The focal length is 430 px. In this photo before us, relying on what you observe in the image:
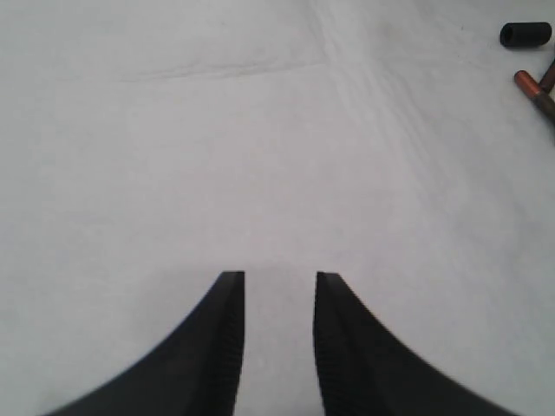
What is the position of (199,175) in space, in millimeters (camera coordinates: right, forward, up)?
(-43, 237, 8)

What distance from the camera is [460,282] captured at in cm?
21.2

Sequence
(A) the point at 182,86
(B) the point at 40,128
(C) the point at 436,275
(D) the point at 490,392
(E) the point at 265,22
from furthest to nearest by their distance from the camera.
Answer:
(E) the point at 265,22, (A) the point at 182,86, (B) the point at 40,128, (C) the point at 436,275, (D) the point at 490,392

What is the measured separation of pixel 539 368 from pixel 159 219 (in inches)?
7.43

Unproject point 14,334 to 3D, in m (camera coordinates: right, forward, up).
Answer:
(-0.109, 0.179, -0.060)

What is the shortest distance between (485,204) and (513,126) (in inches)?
2.90

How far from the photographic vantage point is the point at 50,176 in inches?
8.97

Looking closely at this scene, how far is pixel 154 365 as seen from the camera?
0.072m

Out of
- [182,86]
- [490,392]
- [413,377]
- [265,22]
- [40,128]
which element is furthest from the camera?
[265,22]

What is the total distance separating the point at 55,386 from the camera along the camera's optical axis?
0.553ft

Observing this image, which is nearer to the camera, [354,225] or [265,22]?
[354,225]

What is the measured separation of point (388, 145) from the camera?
0.262 metres

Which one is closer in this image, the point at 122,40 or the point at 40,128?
the point at 40,128

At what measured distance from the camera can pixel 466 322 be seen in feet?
0.654

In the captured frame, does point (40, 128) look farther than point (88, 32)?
No

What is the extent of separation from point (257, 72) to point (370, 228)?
0.447 ft

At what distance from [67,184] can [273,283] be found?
120 millimetres

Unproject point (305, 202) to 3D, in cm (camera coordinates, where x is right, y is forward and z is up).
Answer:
(1.5, 23.2, -0.7)

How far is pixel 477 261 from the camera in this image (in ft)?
0.720

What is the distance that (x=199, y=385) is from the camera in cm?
6.6

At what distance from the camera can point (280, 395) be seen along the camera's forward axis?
0.174 m

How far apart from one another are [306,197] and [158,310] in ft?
0.312

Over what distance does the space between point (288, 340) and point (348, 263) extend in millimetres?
49
